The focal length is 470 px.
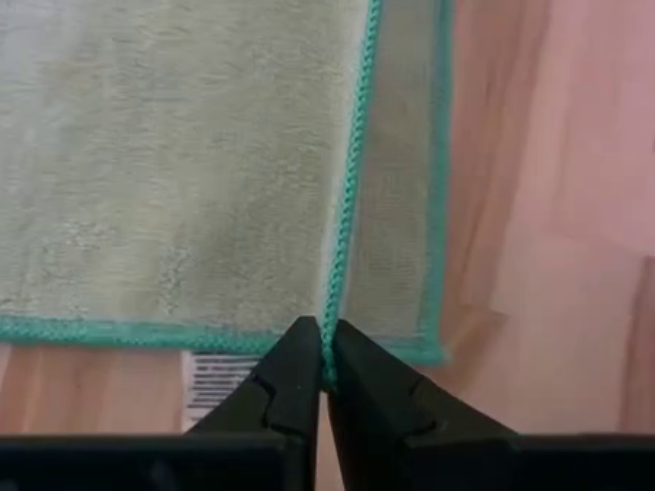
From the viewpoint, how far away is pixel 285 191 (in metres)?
0.14

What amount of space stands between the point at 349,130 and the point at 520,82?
58 mm

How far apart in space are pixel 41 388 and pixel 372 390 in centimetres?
10.4

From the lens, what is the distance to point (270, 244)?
0.14 meters

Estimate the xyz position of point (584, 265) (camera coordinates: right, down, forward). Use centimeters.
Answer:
(8.0, 0.6, 15.5)

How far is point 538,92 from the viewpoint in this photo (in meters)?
0.16

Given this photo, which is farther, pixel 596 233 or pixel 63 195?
pixel 596 233

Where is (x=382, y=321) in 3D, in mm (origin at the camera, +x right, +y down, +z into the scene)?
(16, 23, 141)

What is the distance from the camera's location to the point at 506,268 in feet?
0.50

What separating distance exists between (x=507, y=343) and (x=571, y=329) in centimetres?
2.1

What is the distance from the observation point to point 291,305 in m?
0.14

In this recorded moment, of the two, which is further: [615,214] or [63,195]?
[615,214]

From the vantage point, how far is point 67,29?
0.13 m

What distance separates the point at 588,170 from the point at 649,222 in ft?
0.08

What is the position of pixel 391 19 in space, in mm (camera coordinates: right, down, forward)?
(19, -69, 147)

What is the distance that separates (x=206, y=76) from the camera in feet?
0.45

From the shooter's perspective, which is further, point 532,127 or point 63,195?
point 532,127

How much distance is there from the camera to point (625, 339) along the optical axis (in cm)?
15.5

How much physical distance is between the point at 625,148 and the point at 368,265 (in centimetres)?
9.1

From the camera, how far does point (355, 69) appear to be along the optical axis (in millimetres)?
144

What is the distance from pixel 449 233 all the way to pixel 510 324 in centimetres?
3.4
